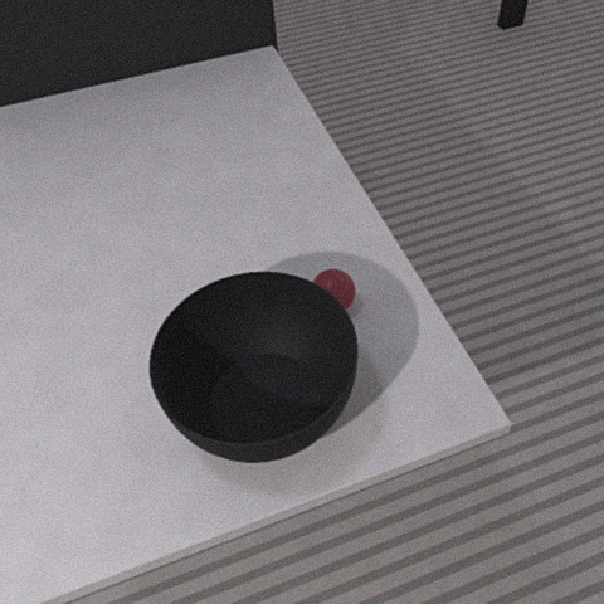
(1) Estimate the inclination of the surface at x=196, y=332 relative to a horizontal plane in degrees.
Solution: 71°.
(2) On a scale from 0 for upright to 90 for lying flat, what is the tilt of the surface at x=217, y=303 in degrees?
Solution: 9°.
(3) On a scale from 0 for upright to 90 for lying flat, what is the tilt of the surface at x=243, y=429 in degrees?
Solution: 90°.
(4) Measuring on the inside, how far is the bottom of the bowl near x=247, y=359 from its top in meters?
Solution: 0.120 metres.
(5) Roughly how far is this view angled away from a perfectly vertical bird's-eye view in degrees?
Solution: 39°.
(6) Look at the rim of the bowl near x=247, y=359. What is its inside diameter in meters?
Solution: 0.244 metres.
